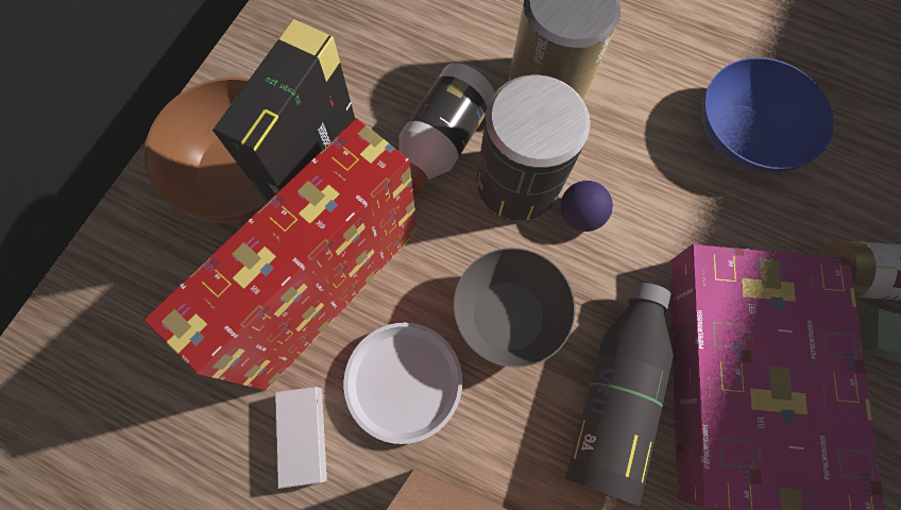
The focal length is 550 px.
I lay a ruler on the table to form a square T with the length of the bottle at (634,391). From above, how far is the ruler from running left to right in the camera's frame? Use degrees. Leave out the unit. 16
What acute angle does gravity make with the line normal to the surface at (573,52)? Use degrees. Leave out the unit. 89
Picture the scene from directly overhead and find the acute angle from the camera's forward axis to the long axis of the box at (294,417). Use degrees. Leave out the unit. 11
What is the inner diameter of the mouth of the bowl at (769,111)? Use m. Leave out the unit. 0.107
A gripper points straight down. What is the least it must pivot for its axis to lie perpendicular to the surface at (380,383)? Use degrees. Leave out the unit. 0
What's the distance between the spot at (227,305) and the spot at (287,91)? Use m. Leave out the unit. 0.128
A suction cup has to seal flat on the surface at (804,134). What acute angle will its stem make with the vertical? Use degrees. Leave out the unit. 50
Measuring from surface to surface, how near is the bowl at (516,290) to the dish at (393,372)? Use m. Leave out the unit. 0.016
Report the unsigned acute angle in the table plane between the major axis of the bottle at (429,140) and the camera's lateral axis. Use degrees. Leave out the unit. 60
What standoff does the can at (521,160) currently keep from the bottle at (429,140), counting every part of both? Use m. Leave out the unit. 0.016
